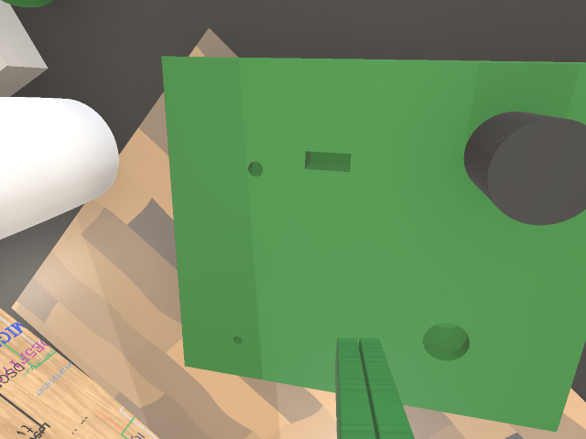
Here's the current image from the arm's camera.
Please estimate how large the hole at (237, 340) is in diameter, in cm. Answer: 0.5 cm
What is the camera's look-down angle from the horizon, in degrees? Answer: 68°
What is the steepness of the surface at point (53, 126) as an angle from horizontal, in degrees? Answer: 88°
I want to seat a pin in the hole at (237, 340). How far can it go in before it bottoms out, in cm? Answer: 0.3 cm
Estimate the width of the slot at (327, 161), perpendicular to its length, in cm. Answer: 0.8 cm
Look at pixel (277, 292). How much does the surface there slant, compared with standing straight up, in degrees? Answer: 90°
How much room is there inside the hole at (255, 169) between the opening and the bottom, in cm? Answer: 0.6 cm
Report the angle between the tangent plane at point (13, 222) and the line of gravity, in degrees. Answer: 1°
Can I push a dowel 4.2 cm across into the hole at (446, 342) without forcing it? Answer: No
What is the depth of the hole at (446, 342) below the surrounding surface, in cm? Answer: 0.6 cm
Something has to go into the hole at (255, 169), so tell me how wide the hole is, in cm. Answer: 0.7 cm
